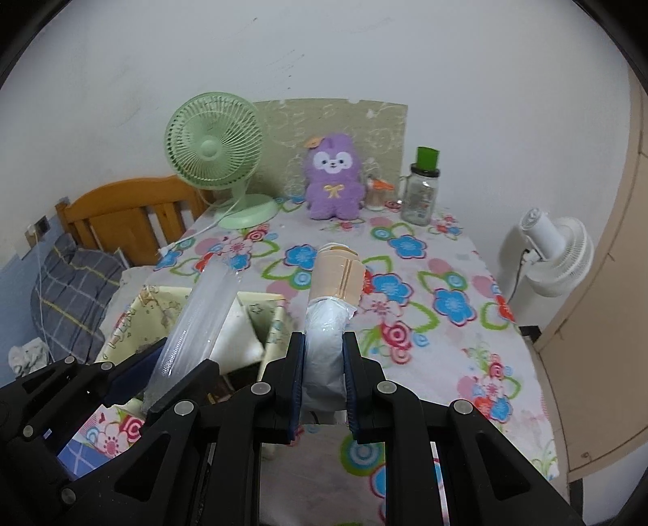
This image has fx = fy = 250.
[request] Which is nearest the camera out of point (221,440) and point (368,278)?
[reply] point (221,440)
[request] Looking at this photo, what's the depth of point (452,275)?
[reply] about 43.0 centimetres
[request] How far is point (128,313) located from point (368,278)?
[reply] about 36.9 centimetres
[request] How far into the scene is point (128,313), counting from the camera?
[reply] about 23.2 centimetres
